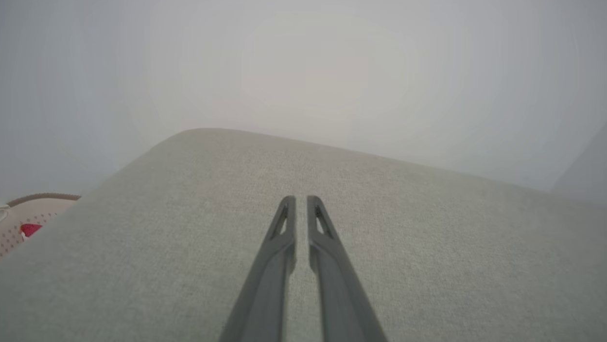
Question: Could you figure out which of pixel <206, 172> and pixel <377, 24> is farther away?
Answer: pixel <377, 24>

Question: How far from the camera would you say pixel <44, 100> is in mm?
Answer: about 618mm

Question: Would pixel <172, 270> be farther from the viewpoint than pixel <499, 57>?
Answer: no

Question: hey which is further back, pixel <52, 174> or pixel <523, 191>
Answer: pixel <52, 174>

